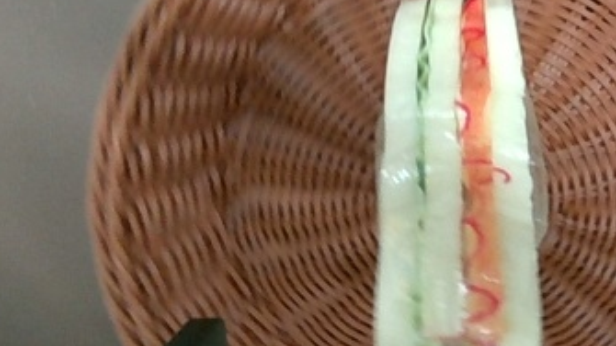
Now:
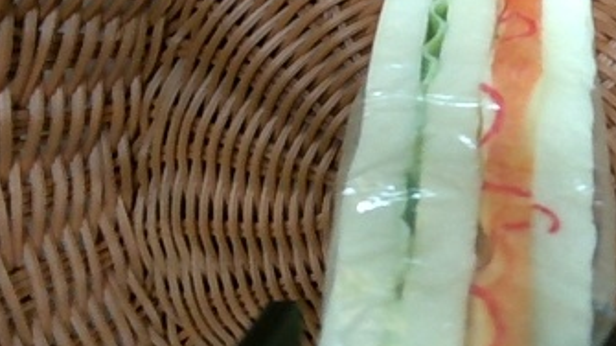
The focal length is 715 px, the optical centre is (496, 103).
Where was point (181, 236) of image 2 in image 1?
[261, 231]
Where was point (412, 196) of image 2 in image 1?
[422, 171]
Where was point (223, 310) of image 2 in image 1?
[296, 280]
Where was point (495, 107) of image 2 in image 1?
[465, 114]
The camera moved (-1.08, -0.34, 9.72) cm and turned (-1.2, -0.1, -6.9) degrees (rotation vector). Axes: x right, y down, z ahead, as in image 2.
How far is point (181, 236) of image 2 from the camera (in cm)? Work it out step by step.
Match in image 1: (261, 231)
Lens distortion: small
With the camera's turn undone = (261, 231) rotated by (1.2, 0.1, 6.9) degrees = (250, 187)
Parallax in x = 250 − 181 = 69 px
Pixels from centre = 250 − 496 = -246 px
Depth = (focal length × move right − pixels from centre × move ahead) ÷ parallax = (715 × (-1.08) − (-246) × 9.72) ÷ 69 = (-772.2 − (-2391.12)) ÷ 69 = 1618.92 ÷ 69 = 23.5 cm
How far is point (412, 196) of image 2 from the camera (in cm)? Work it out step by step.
Match in image 1: (422, 171)
Lens distortion: small
With the camera's turn undone = (422, 171) rotated by (1.2, 0.1, 6.9) degrees = (417, 147)
Parallax in y = 147 − 196 = -49 px
Pixels from centre = 147 − 103 = 44 px
Depth = (focal length × move down − pixels from centre × move ahead) ÷ parallax = (715 × (-0.34) − 44 × 9.72) ÷ (-49) = (-243.1 − 427.68) ÷ (-49) = -670.78 ÷ (-49) = 13.7 cm
